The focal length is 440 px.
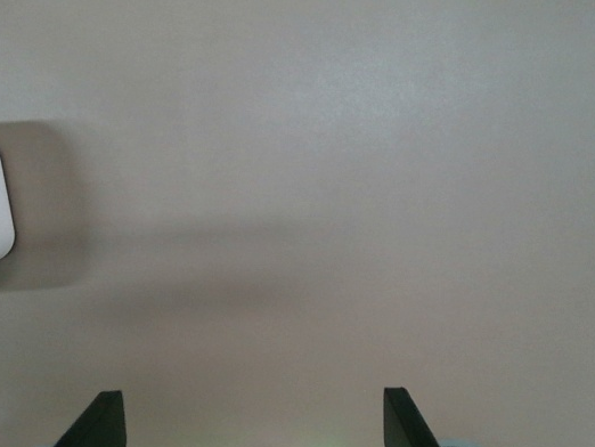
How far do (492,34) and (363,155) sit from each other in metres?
0.239

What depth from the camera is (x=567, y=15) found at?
614 mm

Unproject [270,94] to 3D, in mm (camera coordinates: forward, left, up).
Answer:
(633, 38, 184)

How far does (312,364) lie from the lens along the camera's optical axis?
70.4 cm

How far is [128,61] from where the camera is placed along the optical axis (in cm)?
62.5

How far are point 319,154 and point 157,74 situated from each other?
0.846 feet

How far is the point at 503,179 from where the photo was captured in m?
0.652

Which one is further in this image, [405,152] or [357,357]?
[357,357]

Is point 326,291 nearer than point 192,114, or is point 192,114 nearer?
point 192,114

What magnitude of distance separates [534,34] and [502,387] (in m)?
0.531

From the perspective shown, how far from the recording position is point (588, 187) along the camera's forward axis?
654 millimetres

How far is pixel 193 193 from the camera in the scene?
657 millimetres

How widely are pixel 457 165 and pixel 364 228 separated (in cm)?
16.2

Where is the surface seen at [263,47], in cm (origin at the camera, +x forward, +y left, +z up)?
(62.2, 4.7, 24.6)

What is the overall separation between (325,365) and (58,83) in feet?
1.922

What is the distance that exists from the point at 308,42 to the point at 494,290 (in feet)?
1.508

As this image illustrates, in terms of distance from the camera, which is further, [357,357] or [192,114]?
[357,357]

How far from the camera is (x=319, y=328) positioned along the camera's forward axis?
2.274ft

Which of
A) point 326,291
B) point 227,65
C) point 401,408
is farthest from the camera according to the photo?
point 326,291

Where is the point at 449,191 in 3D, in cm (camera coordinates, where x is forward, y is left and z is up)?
(65.6, -22.3, 4.7)

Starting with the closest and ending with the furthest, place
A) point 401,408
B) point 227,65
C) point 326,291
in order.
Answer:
point 401,408, point 227,65, point 326,291

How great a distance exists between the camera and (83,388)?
0.714m

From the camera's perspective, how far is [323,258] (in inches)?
26.52
